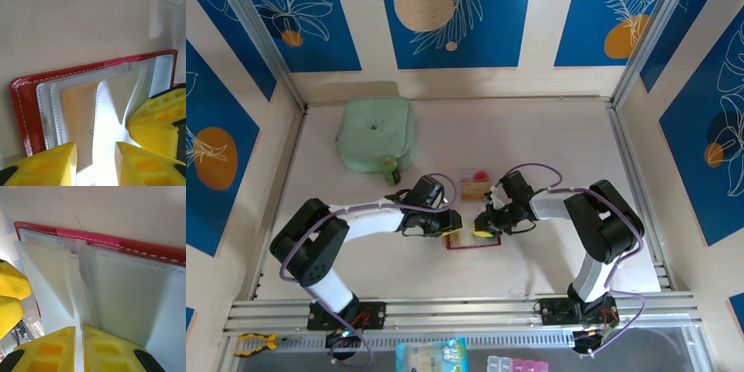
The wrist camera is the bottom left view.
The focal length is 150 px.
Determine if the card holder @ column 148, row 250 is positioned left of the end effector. No
